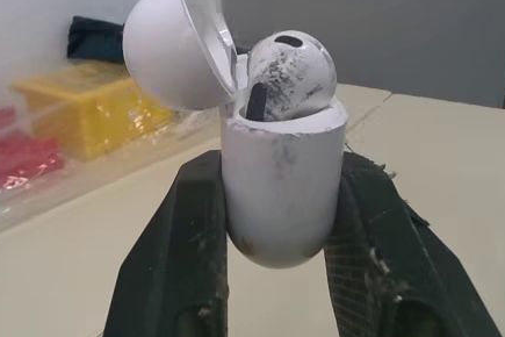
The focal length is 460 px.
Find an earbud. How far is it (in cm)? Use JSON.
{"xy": [293, 72], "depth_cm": 7.1}
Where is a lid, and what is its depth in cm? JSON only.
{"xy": [179, 45], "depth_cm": 6.8}
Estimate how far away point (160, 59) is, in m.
0.07
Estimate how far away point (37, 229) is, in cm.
37.4
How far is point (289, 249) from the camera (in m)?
0.07
